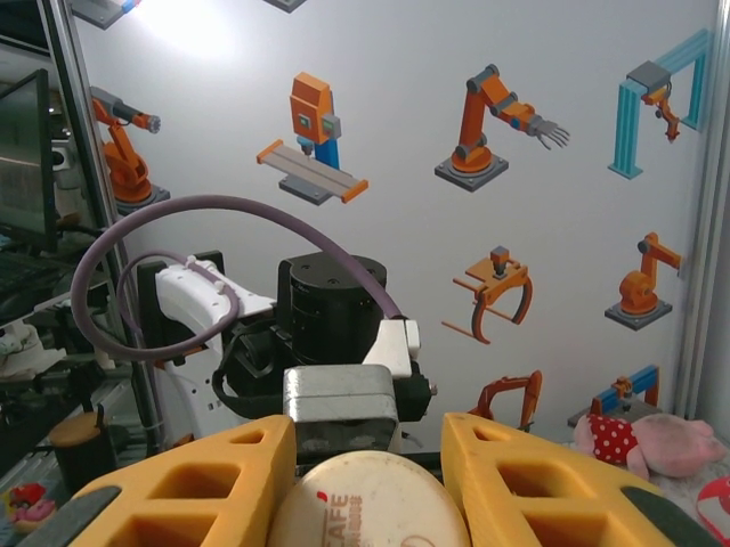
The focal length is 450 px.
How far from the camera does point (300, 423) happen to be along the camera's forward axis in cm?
15.8

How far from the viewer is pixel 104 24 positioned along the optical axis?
26.79 inches

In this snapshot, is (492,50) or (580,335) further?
(580,335)

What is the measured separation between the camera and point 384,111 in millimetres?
729

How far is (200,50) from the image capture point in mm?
695

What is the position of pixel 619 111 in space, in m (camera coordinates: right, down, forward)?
(0.418, -0.266, 0.734)

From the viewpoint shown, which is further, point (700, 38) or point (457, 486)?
point (700, 38)

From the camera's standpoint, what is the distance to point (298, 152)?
74.3 cm

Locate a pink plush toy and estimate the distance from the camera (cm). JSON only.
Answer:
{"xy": [650, 438], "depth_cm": 71.6}

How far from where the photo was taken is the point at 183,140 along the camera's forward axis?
2.400ft

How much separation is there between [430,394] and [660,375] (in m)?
0.895

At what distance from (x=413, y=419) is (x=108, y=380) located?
970 millimetres

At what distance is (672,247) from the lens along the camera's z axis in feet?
2.621

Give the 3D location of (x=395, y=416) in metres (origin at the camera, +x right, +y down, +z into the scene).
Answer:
(0.011, 0.053, 0.164)

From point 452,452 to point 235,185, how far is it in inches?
28.78

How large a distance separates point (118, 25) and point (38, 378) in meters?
0.968

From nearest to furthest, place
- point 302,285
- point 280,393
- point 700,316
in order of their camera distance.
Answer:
point 302,285 < point 280,393 < point 700,316

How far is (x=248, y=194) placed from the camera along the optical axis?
0.759m
